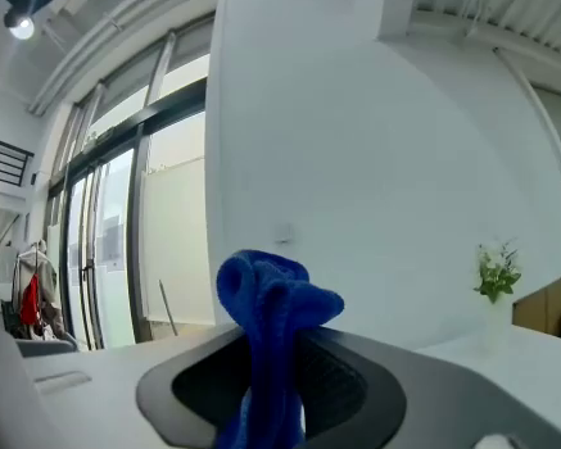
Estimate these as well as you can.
(1) How far is the blue cloth at (270, 334) from where the picture was taken?
Solution: Around 8.9cm.
(2) Would you say the surface at (229, 339) or the surface at (410, 291) is farther from the camera?
Solution: The surface at (410, 291).
(3) How far from the camera would you say the surface at (243, 334) is?
Solution: Around 8.7cm.
(4) Which one is closer to the lens, the surface at (415, 175) or the surface at (189, 155), in this image?
Solution: The surface at (415, 175).
(5) Are the camera and the surface at (98, 286) less than 70cm apart? Return a boolean.
Solution: False
